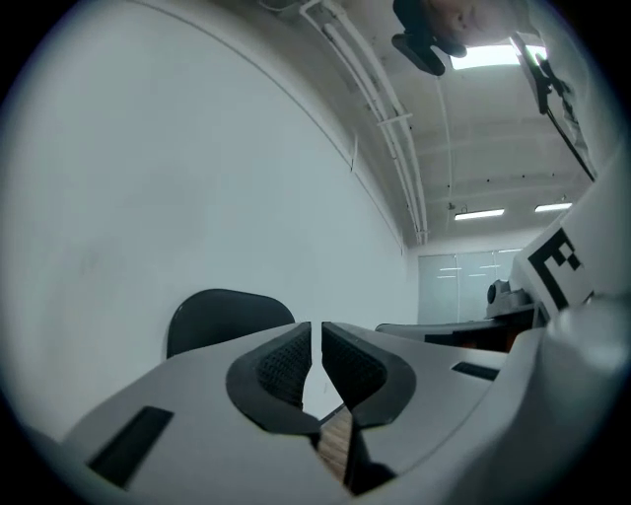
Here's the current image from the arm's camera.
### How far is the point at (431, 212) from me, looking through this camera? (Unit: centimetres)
326.2cm

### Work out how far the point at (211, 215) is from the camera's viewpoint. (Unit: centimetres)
40.6cm

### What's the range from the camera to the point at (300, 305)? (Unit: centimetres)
65.8cm

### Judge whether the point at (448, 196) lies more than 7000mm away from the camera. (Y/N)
N

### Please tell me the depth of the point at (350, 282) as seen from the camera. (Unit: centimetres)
101.8cm

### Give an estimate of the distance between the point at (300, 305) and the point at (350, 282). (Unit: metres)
0.482m

